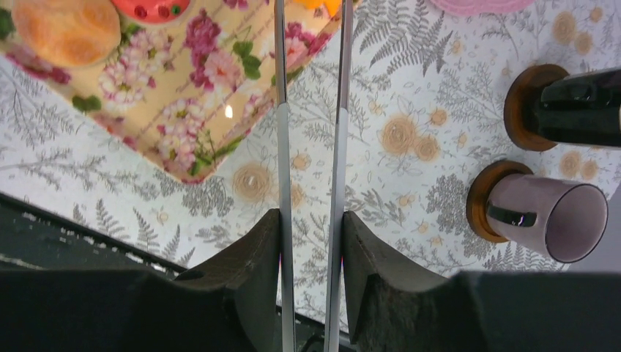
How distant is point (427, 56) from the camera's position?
352mm

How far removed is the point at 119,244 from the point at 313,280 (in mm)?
203

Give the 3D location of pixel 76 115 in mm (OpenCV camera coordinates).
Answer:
(-205, -55, 270)

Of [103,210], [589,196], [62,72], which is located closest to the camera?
[62,72]

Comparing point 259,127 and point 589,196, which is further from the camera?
point 589,196

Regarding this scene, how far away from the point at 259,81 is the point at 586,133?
0.337m

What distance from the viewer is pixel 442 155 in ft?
1.250

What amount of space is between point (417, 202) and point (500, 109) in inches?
6.23

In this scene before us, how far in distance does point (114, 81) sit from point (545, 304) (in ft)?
1.059

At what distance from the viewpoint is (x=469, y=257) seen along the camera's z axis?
0.423m

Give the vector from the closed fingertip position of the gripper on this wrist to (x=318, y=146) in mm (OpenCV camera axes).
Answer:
(7, -54, 187)

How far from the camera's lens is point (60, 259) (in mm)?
287

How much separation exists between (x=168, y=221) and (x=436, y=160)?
304 mm

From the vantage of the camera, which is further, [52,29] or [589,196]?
[589,196]

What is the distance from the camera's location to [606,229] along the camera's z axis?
50.4 centimetres

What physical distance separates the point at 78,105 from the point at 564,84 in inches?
18.15

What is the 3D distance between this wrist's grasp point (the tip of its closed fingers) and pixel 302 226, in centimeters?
20.1

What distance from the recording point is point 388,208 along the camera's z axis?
14.72 inches

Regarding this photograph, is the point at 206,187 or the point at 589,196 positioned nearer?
the point at 206,187

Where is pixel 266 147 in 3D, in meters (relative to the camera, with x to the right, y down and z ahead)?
(-0.048, -0.032, 0.321)

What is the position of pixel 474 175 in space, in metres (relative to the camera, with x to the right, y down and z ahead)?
(0.204, -0.005, 0.400)

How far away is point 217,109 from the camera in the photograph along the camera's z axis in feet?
0.976

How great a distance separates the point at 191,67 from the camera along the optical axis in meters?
0.284

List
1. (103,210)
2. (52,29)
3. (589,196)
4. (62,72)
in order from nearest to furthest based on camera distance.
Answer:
1. (52,29)
2. (62,72)
3. (103,210)
4. (589,196)

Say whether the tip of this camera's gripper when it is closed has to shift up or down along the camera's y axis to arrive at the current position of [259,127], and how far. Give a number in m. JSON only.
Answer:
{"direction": "up", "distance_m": 0.070}

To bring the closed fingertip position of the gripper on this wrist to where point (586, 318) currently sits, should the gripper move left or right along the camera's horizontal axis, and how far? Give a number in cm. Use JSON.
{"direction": "right", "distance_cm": 2.8}

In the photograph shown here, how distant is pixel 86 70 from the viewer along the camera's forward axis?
0.263 metres
